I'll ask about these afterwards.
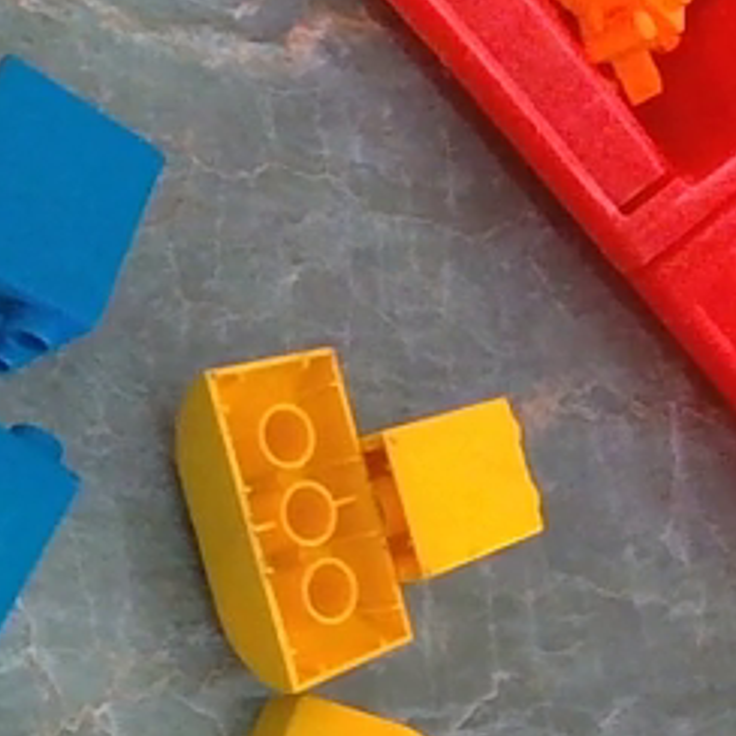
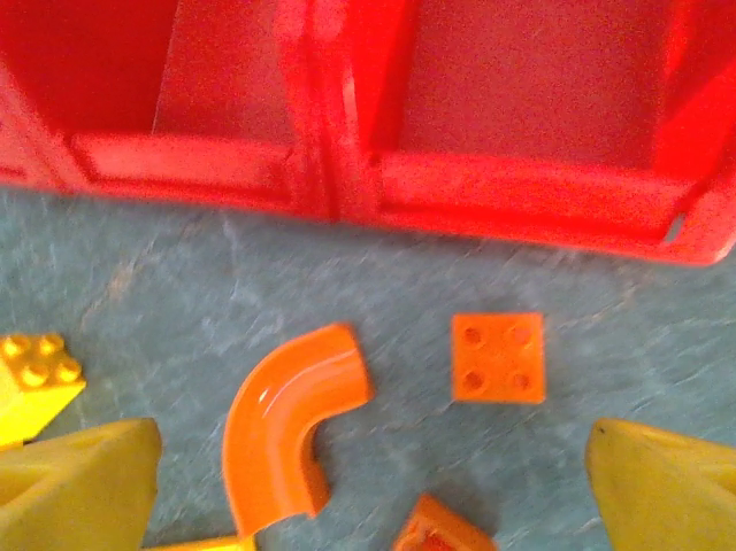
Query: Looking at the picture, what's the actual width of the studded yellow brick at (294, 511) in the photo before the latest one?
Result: About 3.7 cm.
